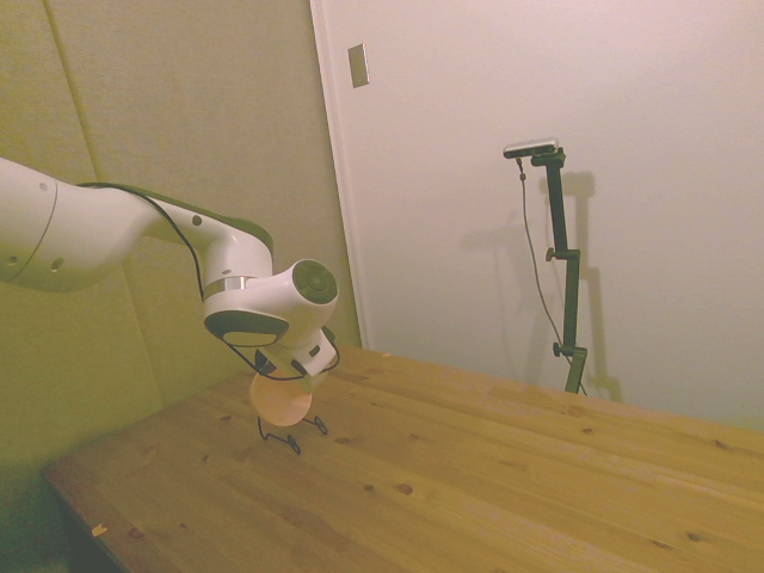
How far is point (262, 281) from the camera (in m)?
0.616
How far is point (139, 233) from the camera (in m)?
0.519
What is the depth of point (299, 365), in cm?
72.7
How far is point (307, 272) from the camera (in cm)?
62.6
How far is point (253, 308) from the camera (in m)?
0.606
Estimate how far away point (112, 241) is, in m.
0.467
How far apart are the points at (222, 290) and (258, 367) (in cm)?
30.1
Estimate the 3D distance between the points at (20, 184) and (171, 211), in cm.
17.5
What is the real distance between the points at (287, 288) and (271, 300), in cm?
2.6
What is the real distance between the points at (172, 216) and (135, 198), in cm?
5.5
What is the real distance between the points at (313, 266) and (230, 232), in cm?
12.5
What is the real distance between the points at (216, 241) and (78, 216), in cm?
21.0
